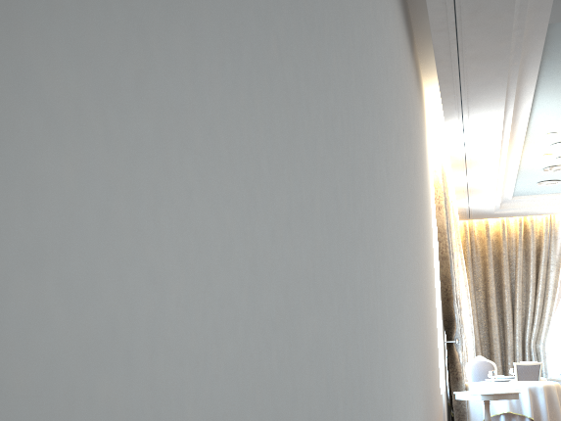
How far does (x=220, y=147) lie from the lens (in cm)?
176

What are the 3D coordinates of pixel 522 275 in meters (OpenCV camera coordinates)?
(4.92, 1.35, 18.29)

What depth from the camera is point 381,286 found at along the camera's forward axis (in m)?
4.65

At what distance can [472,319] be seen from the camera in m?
17.0

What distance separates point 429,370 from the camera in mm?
8612

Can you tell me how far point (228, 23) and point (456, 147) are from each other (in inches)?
418

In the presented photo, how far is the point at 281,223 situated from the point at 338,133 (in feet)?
3.95

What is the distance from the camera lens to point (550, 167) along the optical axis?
15.0 metres

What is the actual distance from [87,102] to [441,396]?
10220 mm

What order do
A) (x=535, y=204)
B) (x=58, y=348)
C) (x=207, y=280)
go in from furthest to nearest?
(x=535, y=204), (x=207, y=280), (x=58, y=348)

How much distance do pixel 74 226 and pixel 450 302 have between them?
466 inches

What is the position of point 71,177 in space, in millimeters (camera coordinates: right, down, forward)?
(-261, -42, 1074)

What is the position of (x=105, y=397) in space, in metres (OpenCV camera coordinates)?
(-0.23, 0.25, 1.12)

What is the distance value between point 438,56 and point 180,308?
7446mm

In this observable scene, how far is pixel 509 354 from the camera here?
18025mm

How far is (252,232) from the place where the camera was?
1.97 meters

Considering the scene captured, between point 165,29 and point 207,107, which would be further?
point 207,107

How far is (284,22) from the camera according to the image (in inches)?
98.6

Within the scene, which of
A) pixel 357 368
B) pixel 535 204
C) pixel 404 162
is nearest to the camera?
pixel 357 368

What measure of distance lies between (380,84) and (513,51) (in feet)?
12.6

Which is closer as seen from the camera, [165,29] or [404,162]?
[165,29]

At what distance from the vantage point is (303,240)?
2564 mm

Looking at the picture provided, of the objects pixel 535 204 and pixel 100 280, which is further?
pixel 535 204
